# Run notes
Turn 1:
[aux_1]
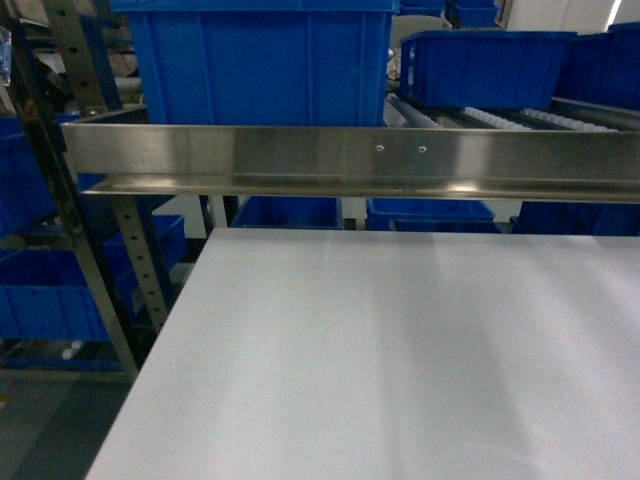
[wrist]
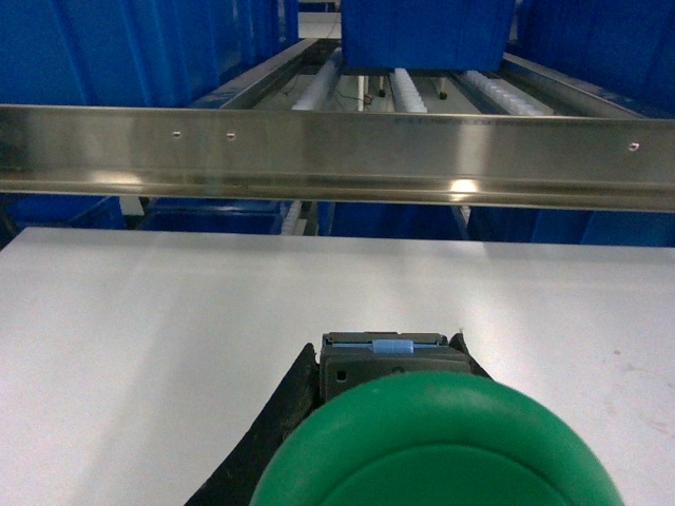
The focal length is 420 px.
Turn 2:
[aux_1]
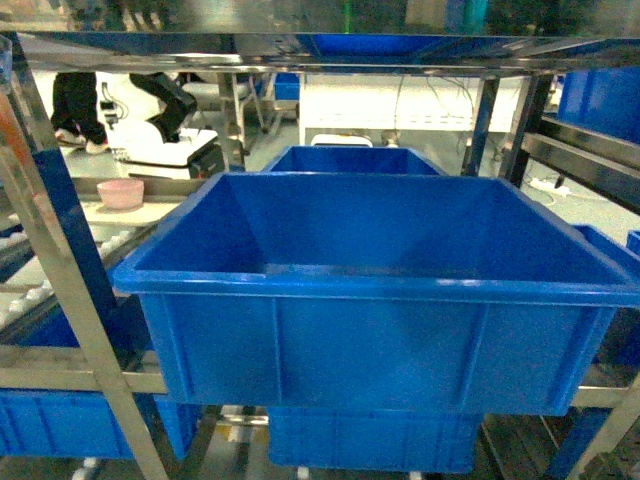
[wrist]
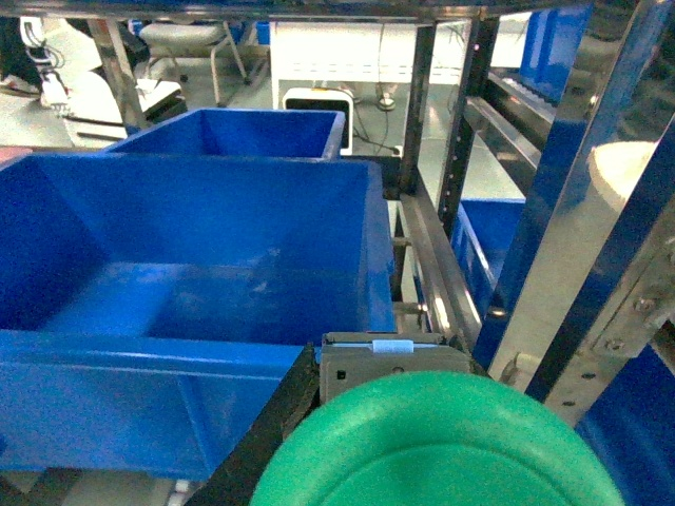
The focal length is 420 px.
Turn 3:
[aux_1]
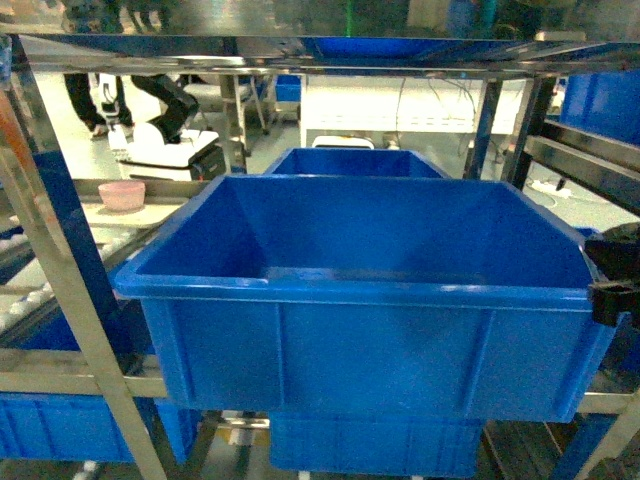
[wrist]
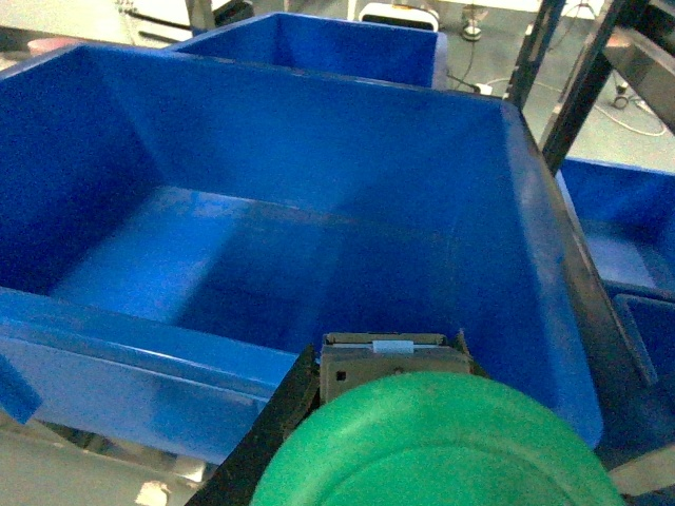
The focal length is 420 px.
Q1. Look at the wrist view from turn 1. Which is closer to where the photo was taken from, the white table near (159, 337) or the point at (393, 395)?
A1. point at (393, 395)

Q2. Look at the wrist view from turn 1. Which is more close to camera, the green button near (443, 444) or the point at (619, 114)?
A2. green button near (443, 444)

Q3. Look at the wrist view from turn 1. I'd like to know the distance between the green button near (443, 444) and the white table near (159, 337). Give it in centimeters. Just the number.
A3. 41.4

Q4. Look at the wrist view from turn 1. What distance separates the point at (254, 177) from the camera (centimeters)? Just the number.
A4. 46.0

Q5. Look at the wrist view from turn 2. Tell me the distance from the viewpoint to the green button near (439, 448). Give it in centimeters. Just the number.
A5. 6.5

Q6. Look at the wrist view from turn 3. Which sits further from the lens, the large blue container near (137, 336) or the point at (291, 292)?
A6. point at (291, 292)

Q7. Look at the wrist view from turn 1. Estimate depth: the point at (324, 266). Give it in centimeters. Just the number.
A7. 51.1

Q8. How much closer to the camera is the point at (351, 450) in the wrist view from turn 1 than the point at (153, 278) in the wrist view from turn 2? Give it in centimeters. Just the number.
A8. 54.7

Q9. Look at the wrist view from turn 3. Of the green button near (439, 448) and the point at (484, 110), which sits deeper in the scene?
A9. point at (484, 110)

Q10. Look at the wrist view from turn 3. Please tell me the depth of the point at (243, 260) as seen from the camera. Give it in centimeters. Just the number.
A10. 47.1

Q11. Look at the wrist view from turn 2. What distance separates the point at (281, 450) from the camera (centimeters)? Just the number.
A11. 6.5

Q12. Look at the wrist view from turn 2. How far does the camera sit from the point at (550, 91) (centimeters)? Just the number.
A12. 84.5

